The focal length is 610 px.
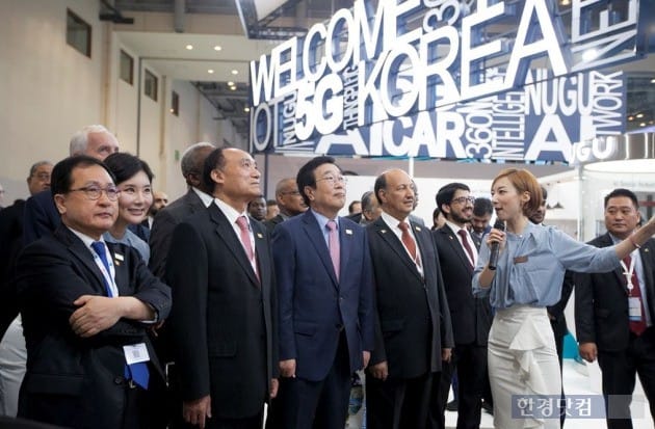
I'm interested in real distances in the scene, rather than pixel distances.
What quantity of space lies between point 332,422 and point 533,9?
385 centimetres

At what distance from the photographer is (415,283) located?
10.9ft

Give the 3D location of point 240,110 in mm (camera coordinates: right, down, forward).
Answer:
(-3010, -3604, 21203)

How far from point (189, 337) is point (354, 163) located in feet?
28.5

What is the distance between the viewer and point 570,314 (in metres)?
7.04

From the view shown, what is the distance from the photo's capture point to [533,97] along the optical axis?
927cm

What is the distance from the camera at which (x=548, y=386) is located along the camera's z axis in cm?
295

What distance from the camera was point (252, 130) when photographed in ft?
30.9

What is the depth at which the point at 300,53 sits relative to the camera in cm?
840

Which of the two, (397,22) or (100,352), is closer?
(100,352)

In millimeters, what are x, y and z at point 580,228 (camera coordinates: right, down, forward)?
(2778, 148, 6711)

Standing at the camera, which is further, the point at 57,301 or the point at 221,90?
the point at 221,90

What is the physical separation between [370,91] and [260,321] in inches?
195

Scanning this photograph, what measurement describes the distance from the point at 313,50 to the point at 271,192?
13.0 ft

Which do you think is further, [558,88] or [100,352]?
[558,88]

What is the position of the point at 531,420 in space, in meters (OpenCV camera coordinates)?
(0.98, 0.99, 2.94)

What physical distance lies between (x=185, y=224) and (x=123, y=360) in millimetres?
663

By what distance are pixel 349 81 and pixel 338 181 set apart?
15.2 feet

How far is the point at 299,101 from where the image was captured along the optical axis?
325 inches

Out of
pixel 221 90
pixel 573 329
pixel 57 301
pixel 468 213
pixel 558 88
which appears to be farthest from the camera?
pixel 221 90

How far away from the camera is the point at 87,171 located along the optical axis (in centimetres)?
206

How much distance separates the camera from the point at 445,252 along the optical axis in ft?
13.1

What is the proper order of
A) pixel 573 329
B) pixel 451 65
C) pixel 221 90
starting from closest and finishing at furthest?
pixel 451 65, pixel 573 329, pixel 221 90
